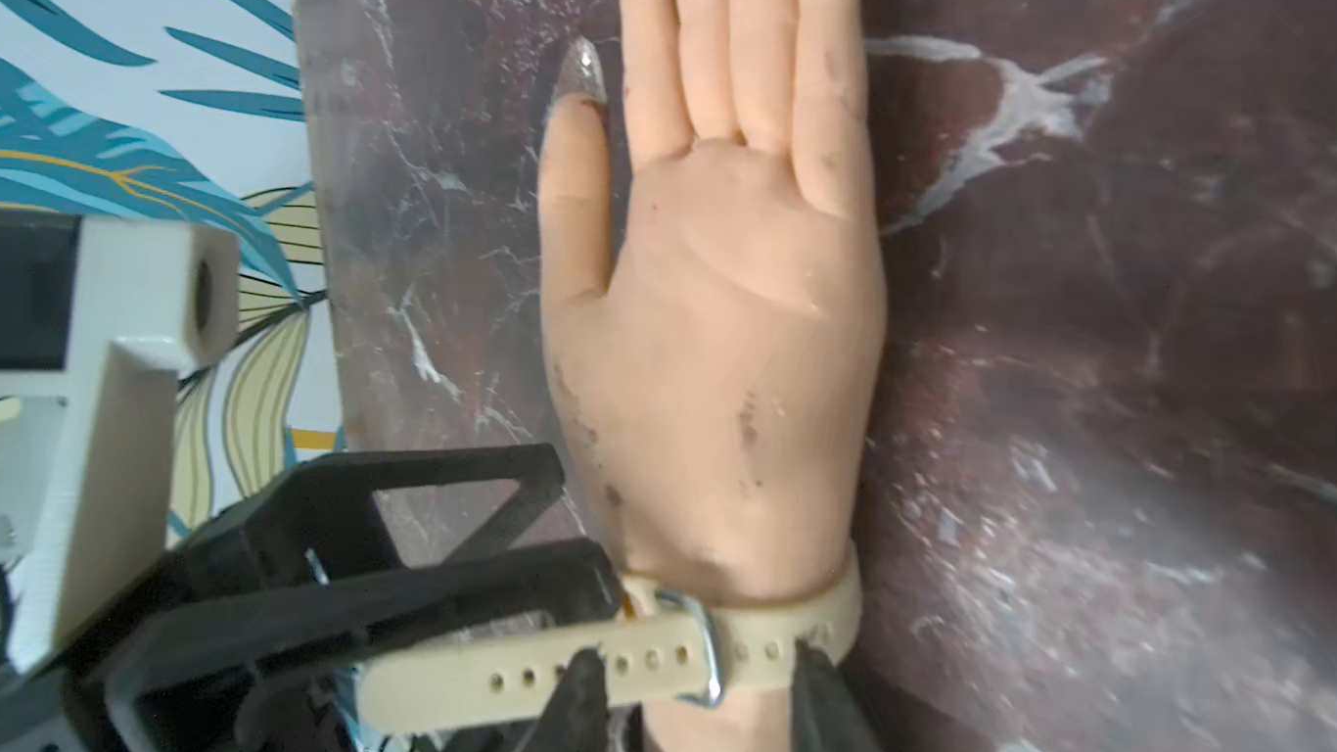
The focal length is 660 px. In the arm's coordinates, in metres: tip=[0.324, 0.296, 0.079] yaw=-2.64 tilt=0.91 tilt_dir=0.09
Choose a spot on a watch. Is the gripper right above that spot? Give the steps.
Watch: pixel (770, 630)
Going straight down, the gripper lands at: (942, 537)
Gap right in the image ≈ -0.012 m
Gap up in the image ≈ -0.009 m
Image right, in the arm's axes = (cos(yaw), sin(yaw)) = (cos(-2.64), sin(-2.64)) = (-0.877, -0.481)
Image up, in the arm's axes = (-sin(yaw), cos(yaw)) = (0.481, -0.877)
Move = gap right × image right + gap up × image up = -0.012 × (-0.877, -0.481) + (-0.009) × (0.481, -0.877) = (0.006, 0.014) m
New position = tip + move = (0.324, 0.296) + (0.006, 0.014) = (0.330, 0.310) m
Length of the move = √(0.006² + 0.014²) = 0.015 m
Lined up (within 0.02 m)? 0.015 < 0.02, so yes
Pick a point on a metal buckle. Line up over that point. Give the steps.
Metal buckle: pixel (714, 658)
Going straight down, the gripper lands at: (942, 537)
Gap right in the image ≈ -0.016 m
Gap up in the image ≈ -0.013 m
Image right, in the arm's axes = (cos(yaw), sin(yaw)) = (cos(-2.64), sin(-2.64)) = (-0.877, -0.481)
Image up, in the arm's axes = (-sin(yaw), cos(yaw)) = (0.481, -0.877)
Move = gap right × image right + gap up × image up = -0.016 × (-0.877, -0.481) + (-0.013) × (0.481, -0.877) = (0.008, 0.019) m
New position = tip + move = (0.324, 0.296) + (0.008, 0.019) = (0.332, 0.315) m
Length of the move = √(0.008² + 0.019²) = 0.021 m
Lined up already (within 0.02 m)? 0.021 ≥ 0.02, so no
